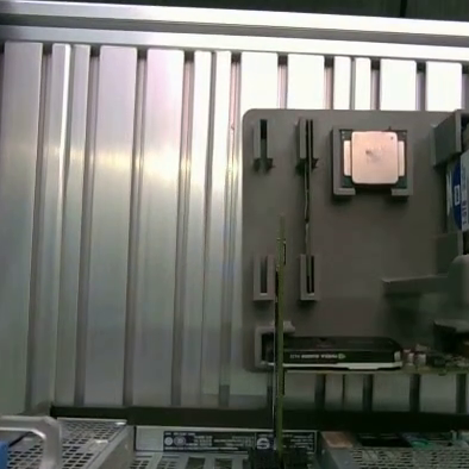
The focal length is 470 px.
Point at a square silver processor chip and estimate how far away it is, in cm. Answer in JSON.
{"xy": [374, 149], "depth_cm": 37.6}
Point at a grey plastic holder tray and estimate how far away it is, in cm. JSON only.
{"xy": [371, 236], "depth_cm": 38.6}
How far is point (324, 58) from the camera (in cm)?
40.0
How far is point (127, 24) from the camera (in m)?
0.397
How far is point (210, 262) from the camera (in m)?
0.389
